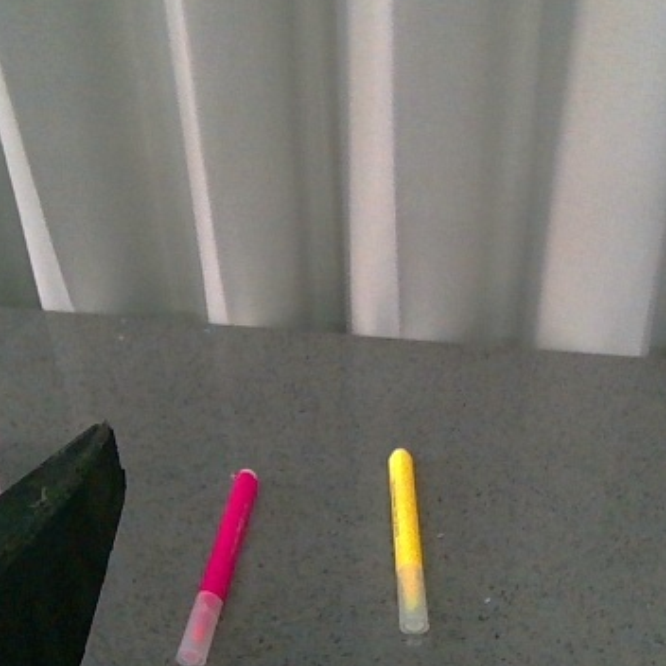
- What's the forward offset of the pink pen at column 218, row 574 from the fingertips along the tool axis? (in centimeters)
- Roughly 21.0 centimeters.
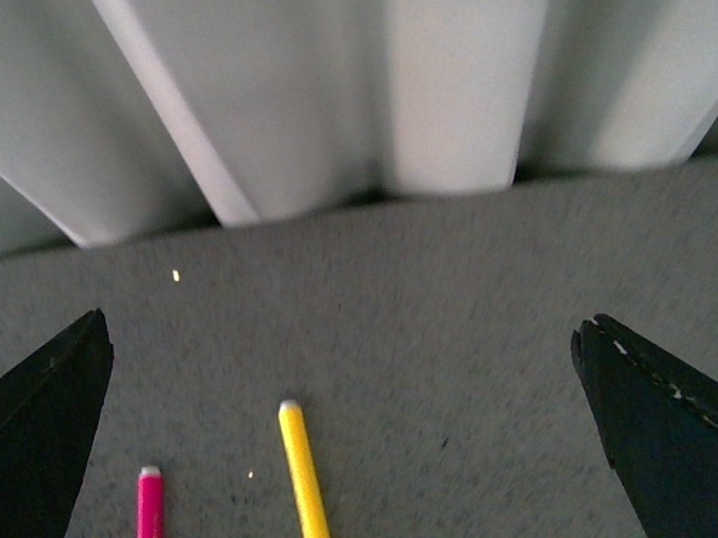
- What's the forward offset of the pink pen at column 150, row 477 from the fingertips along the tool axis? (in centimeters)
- Roughly 16.9 centimeters.
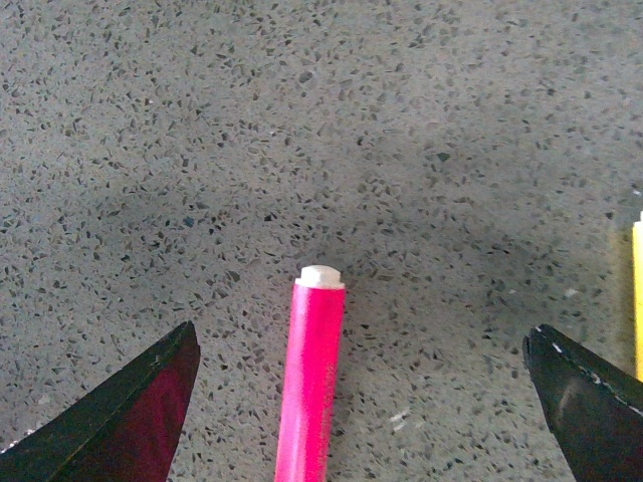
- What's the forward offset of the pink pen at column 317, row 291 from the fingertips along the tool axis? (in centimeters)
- Roughly 2.1 centimeters.
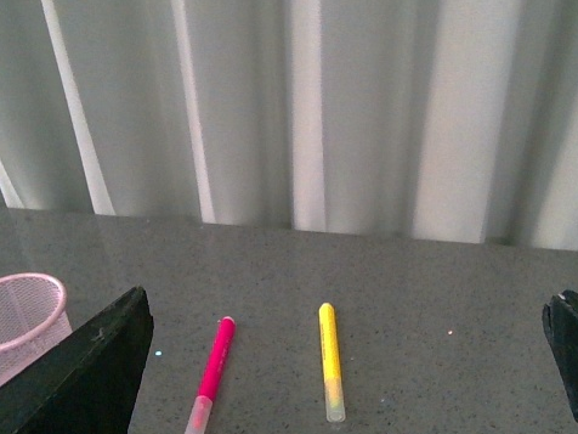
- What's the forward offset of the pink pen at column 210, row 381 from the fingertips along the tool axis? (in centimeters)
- Roughly 21.2 centimeters.
